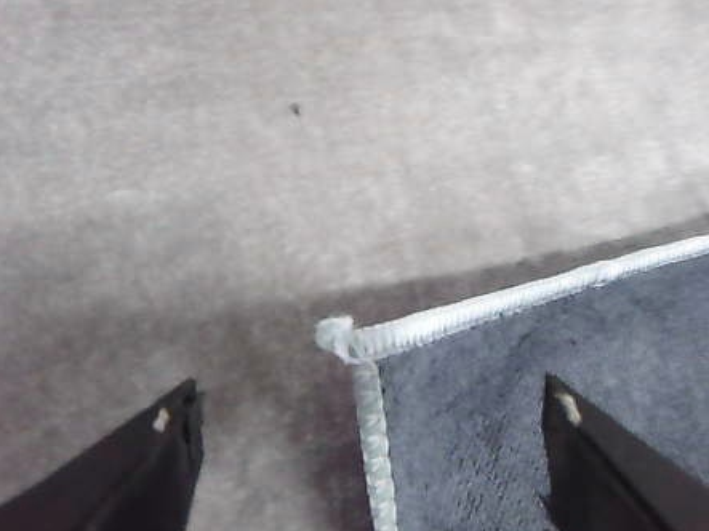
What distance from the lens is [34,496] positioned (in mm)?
88

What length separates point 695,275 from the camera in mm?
249

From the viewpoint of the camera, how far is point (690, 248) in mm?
239

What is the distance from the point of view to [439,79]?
0.21 m

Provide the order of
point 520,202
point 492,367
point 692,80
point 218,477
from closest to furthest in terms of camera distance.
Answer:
point 218,477
point 492,367
point 520,202
point 692,80

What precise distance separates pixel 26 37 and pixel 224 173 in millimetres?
50

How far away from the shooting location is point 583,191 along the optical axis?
0.23m

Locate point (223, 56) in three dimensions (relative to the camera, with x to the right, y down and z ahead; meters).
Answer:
(-0.033, -0.052, 0.179)

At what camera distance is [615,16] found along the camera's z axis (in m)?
0.27

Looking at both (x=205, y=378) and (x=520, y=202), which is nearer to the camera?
(x=205, y=378)

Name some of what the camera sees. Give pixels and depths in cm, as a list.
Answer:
- cloth (640, 391): 22.1 cm

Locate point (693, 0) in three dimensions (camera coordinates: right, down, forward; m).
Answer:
(0.143, -0.112, 0.300)

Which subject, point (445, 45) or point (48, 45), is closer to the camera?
point (48, 45)

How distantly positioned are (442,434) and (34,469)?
0.301ft

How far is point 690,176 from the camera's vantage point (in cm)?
26.4

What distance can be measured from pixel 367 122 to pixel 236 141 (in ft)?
0.13

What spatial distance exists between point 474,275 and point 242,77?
0.268 feet

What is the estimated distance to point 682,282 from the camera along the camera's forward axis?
245 millimetres
